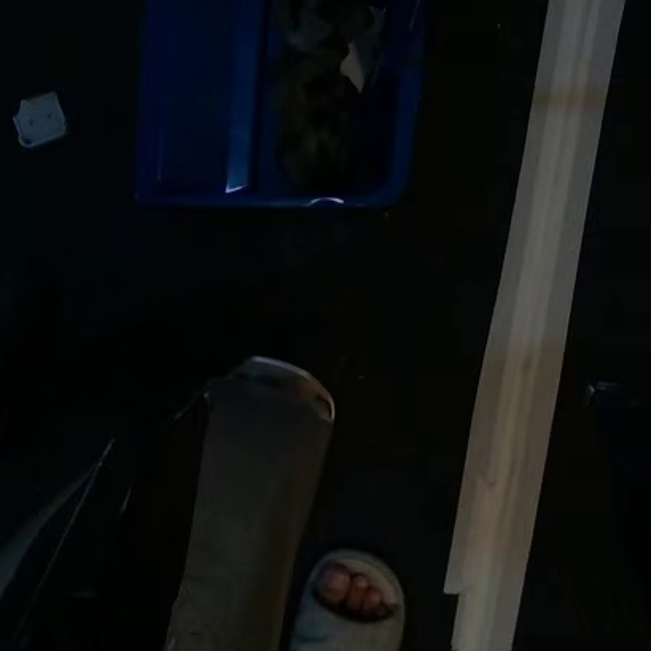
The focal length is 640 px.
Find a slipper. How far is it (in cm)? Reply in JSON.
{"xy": [338, 650], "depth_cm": 57.6}
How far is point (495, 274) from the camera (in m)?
0.586
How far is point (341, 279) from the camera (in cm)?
58.4
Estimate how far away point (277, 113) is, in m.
0.528
